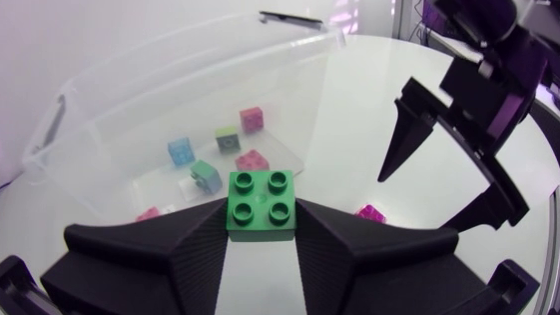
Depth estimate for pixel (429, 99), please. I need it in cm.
15.9 centimeters.
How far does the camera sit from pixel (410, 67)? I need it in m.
0.541 meters.
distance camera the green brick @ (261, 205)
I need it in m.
0.101 meters.
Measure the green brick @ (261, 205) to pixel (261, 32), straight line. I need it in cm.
25.4 centimeters.
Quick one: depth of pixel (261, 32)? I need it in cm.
27.0 centimeters.
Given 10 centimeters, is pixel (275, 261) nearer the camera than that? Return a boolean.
False
